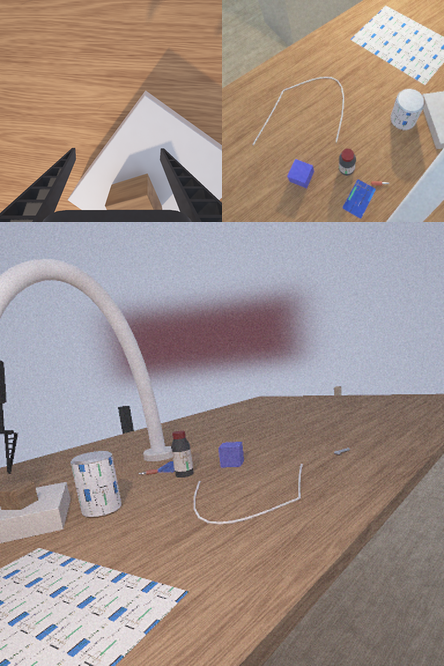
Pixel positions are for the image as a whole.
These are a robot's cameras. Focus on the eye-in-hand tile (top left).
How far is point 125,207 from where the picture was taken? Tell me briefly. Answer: The distance between the lens and point 125,207 is 0.175 m.
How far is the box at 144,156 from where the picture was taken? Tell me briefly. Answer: The distance between the lens and the box at 144,156 is 0.198 m.
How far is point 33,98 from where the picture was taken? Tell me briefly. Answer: The distance between the lens and point 33,98 is 0.254 m.
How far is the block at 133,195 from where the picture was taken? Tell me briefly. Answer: The distance between the lens and the block at 133,195 is 0.175 m.
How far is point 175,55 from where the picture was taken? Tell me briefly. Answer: The distance between the lens and point 175,55 is 0.207 m.
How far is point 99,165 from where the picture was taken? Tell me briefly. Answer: The distance between the lens and point 99,165 is 0.210 m.
